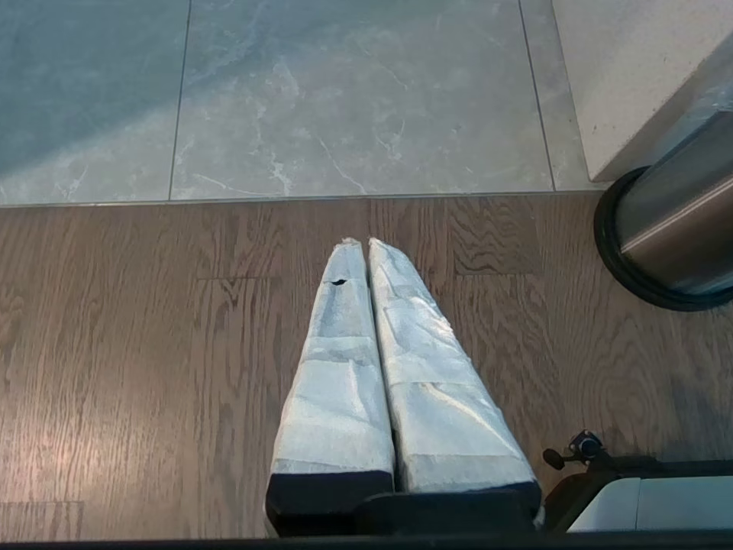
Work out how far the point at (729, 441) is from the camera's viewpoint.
70.7 centimetres
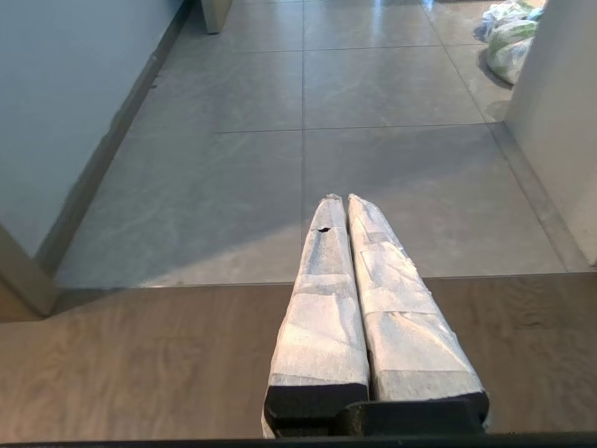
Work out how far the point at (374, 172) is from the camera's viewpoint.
118.8 centimetres
